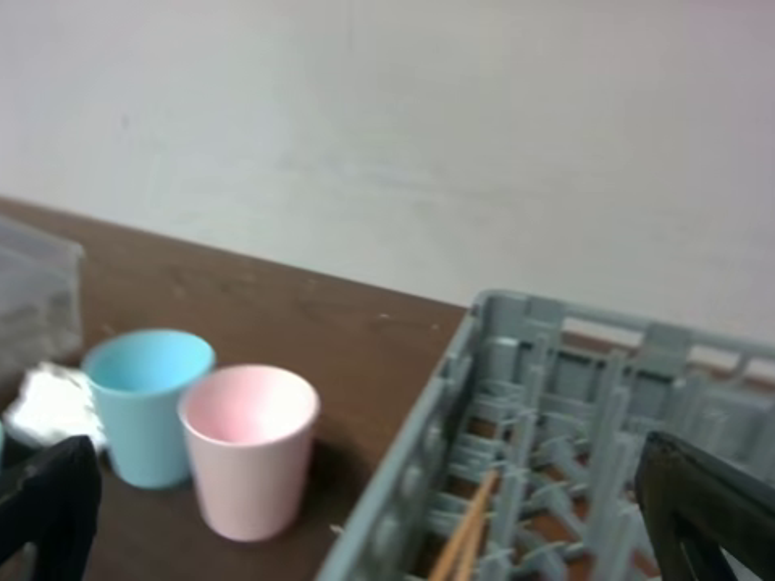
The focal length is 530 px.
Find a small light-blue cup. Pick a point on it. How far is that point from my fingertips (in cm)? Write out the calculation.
Where the fingertips would meet: at (370, 480), depth: about 9.5 cm
Small light-blue cup: at (147, 363), depth: about 36.1 cm
Ahead = object depth - fingertip depth = 36.1 - 9.5 = 26.6 cm
Right of the fingertips: about -15.4 cm
Down from the fingertips: about 1.8 cm
Straight-line distance = sqrt(ahead^2 + right^2 + down^2) = sqrt(26.6^2 + (-15.4)^2 + 1.8^2) = 30.8 cm
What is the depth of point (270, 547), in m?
0.31
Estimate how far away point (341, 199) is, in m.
0.67
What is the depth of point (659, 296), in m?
0.56
